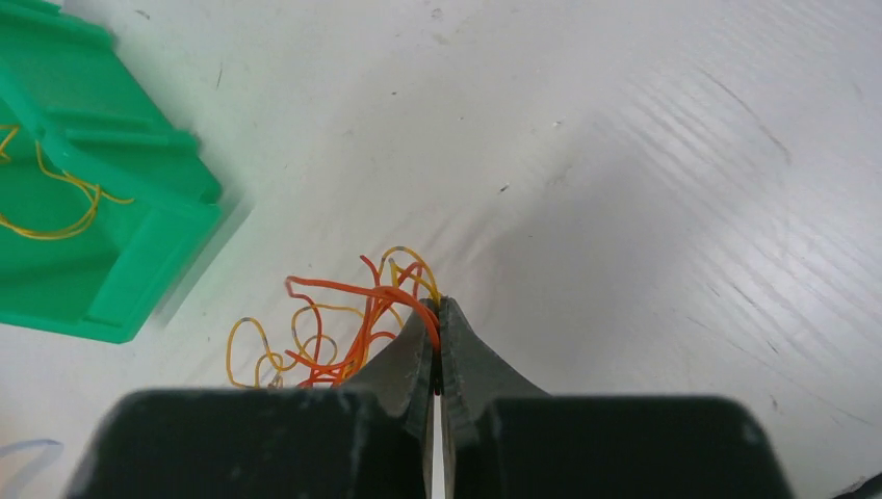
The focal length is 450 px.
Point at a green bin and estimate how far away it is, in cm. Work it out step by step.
Pixel: (83, 283)
Edge pixels: (110, 36), (110, 341)
Apparent size = 341 - 36 = 305 px
Real size ≈ 18.6 cm
Distance from the camera = focal length * real size / apparent size = 450 * 18.6 / 305 = 27.4 cm
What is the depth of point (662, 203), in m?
0.18
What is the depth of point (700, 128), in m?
0.17
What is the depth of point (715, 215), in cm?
17.5
